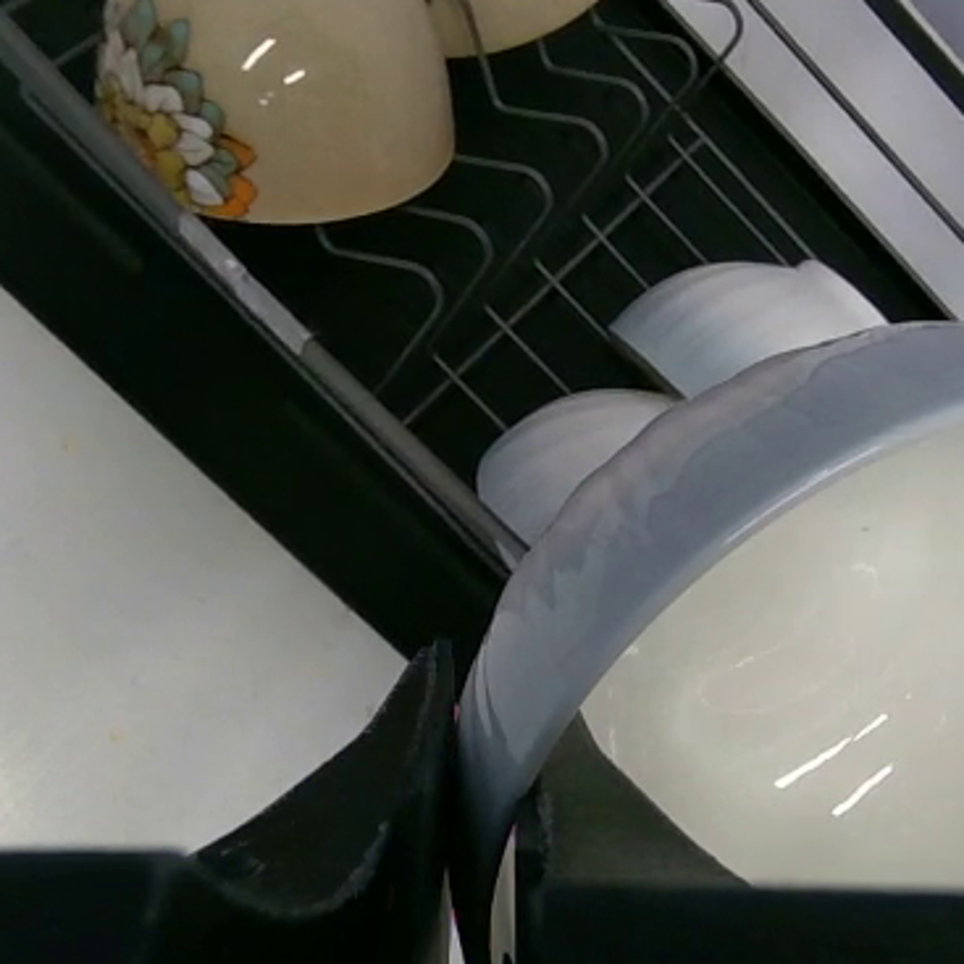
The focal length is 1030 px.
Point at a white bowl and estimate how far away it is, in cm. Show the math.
Location: (721, 316)
Endpoints: (640, 352), (839, 276)
Size in the image = √((839 − 640)² + (352 − 276)²) = 213 px
Real size ≈ 7.2 cm
Depth = focal length × real size / size in the image = 1030 × 7.2 / 213 = 34.8 cm
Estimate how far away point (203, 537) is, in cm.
38.9
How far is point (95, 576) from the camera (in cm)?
37.3
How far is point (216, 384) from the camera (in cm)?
37.1
